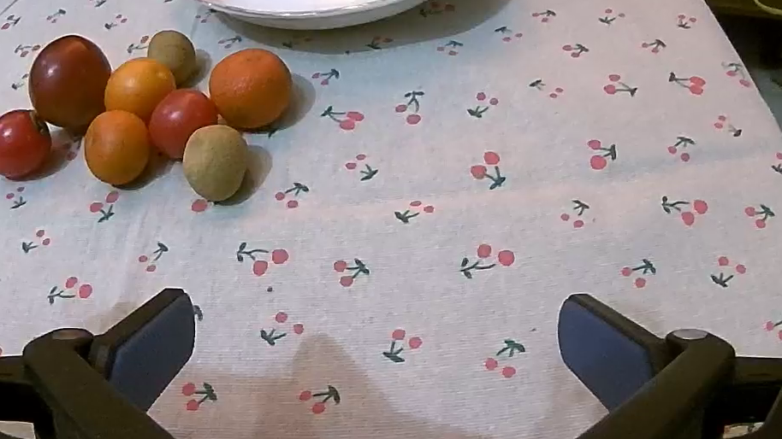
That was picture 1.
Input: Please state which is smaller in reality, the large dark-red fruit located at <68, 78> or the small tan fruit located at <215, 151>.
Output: the small tan fruit
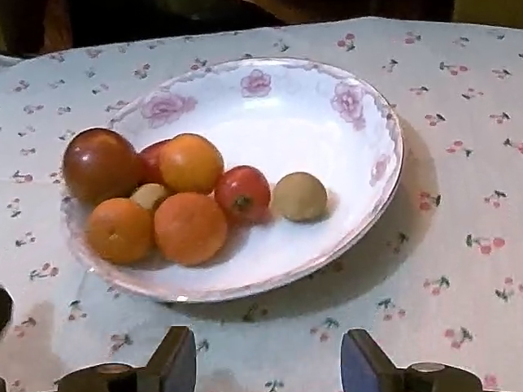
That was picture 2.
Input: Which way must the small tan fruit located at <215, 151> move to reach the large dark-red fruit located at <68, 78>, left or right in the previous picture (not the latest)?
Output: left
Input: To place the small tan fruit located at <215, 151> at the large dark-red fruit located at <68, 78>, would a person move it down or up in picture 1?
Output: up
